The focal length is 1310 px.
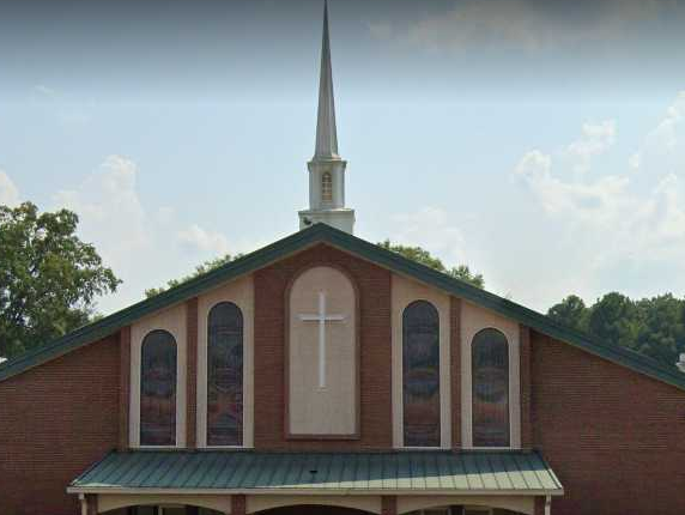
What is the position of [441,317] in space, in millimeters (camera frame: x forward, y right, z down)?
(31596, 2389, 1463)

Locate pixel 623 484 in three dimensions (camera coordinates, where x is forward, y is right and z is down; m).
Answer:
(31.00, 6.66, 5.38)

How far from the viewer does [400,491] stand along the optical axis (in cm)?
2897

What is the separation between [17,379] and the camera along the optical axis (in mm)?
32446

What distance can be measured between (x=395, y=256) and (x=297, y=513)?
262 inches

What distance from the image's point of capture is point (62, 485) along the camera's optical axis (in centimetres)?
3214

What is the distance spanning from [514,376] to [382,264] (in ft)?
13.6

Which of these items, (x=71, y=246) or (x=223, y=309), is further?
(x=71, y=246)

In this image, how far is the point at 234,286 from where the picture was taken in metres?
32.1

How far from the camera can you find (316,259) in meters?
32.1

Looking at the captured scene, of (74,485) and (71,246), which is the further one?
(71,246)

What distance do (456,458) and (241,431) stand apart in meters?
5.28

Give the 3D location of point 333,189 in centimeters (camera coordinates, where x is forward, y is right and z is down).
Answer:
(7506, -52, -389)

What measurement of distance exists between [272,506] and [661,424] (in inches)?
371

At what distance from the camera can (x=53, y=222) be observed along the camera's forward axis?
2604 inches

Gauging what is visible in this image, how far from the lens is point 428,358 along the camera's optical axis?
31.5 m

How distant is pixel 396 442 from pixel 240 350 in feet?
14.6

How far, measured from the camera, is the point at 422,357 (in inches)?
1243

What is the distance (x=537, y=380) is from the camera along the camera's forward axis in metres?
31.6

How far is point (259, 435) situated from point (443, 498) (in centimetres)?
506
